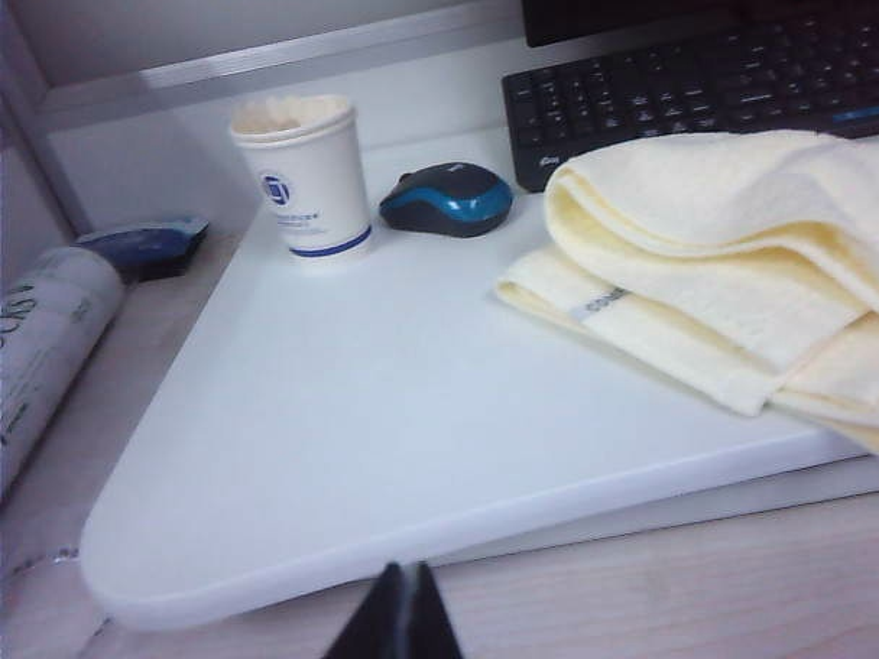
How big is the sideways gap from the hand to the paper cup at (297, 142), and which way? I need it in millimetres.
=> Probably 91 millimetres left.
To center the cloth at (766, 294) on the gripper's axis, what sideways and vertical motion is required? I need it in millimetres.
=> Go 127 millimetres right and 45 millimetres down.
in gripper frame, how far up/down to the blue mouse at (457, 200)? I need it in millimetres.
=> Shift 59 millimetres down.
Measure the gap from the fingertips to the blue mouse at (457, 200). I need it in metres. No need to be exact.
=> 0.34 metres in a straight line.
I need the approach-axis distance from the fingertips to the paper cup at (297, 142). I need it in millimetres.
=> Approximately 296 millimetres.
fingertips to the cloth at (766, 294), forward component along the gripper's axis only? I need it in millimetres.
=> Roughly 177 millimetres.
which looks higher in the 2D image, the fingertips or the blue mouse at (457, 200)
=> In the 2D image, the blue mouse at (457, 200) appears higher than the fingertips.
